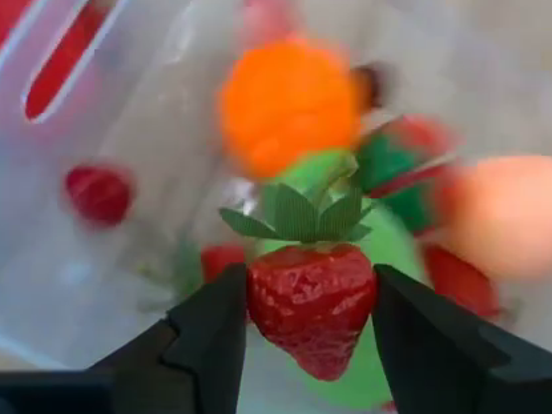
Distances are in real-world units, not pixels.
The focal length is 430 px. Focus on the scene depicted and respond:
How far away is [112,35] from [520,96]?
215mm

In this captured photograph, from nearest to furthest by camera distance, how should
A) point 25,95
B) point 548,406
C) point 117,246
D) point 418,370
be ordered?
point 548,406 < point 418,370 < point 25,95 < point 117,246

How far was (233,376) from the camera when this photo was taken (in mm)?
86

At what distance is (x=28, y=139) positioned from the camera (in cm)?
15.3

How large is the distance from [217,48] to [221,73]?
0.012m

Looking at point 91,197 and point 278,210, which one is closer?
point 278,210

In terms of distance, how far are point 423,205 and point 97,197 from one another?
0.400ft

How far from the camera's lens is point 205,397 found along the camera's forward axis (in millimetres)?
65

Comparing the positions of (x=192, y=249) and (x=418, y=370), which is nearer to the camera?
(x=418, y=370)

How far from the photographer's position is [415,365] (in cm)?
7.8

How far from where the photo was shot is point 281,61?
15.0 centimetres

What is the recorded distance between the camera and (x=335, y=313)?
91 millimetres

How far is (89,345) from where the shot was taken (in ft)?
0.495

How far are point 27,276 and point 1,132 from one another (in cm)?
5.0

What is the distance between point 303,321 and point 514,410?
0.149 feet

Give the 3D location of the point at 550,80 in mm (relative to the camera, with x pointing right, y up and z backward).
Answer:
(160, 74, -253)

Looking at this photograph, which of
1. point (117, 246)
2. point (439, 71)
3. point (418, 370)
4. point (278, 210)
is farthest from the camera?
point (439, 71)

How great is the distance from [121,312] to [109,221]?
0.110 ft

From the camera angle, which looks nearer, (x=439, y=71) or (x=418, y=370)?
(x=418, y=370)

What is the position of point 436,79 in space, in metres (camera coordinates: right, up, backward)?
(0.083, 0.066, -0.224)

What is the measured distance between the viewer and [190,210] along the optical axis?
17.1cm

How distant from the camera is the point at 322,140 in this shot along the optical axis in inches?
5.82

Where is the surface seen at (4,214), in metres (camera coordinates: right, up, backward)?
(-0.095, -0.003, -0.148)
